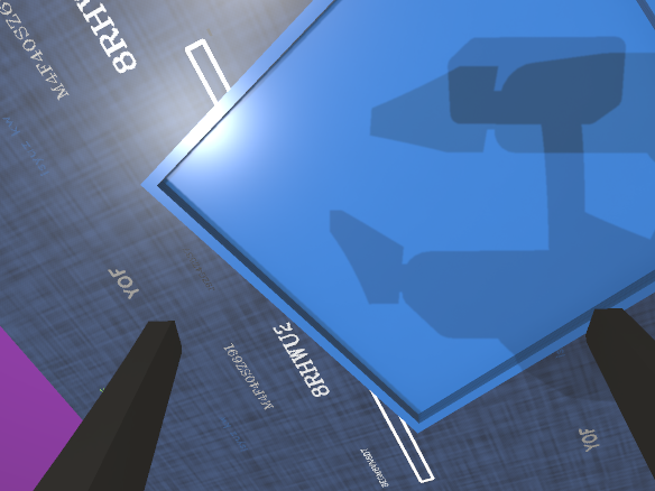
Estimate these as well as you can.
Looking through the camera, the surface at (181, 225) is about 24.9 cm away.
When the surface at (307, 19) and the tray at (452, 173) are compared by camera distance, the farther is the tray at (452, 173).
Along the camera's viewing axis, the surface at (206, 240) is 24.0 cm out.
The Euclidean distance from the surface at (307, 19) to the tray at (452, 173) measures 9.1 cm.
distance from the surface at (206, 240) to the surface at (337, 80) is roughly 9.8 cm
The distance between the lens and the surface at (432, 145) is 21.8 cm.
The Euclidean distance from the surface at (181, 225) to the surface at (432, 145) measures 13.0 cm.
